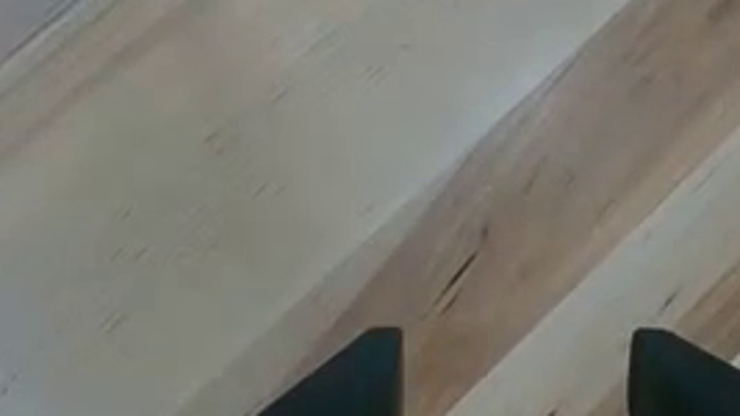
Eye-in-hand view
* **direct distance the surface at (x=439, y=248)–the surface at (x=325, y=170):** 33 mm.
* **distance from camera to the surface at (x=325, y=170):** 215 mm.
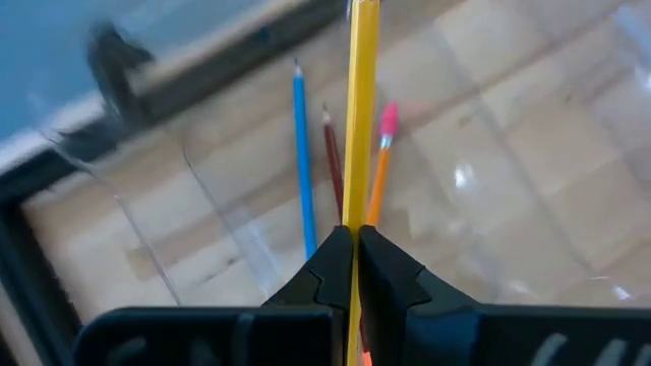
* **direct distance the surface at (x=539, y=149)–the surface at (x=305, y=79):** 176 mm.
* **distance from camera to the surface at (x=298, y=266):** 236 mm.
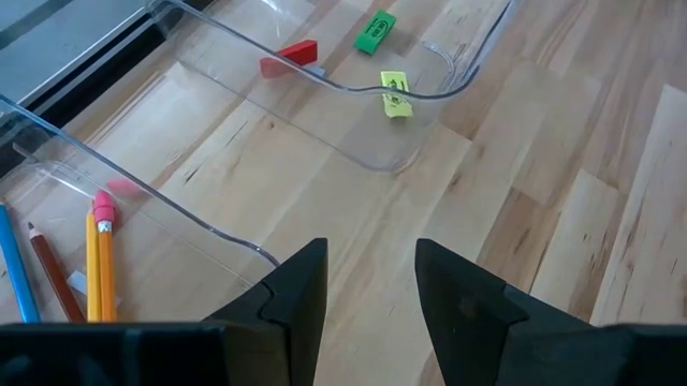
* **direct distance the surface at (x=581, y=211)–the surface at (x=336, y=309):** 210 mm.
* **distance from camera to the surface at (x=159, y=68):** 296 mm.
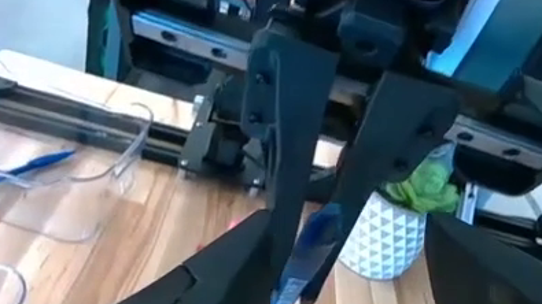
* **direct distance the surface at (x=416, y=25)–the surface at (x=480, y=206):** 763 mm.
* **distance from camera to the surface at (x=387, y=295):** 588 mm.
